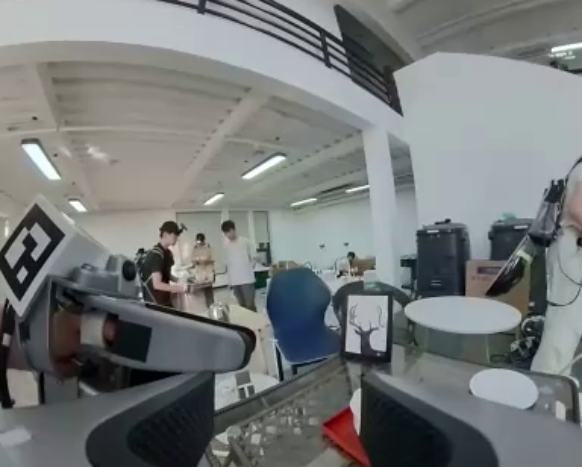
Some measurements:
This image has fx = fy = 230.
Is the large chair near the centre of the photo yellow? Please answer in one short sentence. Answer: No, the chair is blue.
Quick one: depth of the surface at (293, 147)? Answer: approximately 370 cm
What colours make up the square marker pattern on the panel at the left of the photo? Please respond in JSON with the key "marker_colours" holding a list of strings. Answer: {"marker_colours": ["black", "white"]}
Which is nearer to us in this shot, the surface at (291, 141) or the surface at (467, 141)? Answer: the surface at (467, 141)
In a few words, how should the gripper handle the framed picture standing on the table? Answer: Grip the frame's edges gently.
How much distance separates the camera from the surface at (456, 87)? Answer: approximately 244 cm
closer one? the red tray at (346, 437) / the surface at (170, 128) Answer: the red tray at (346, 437)
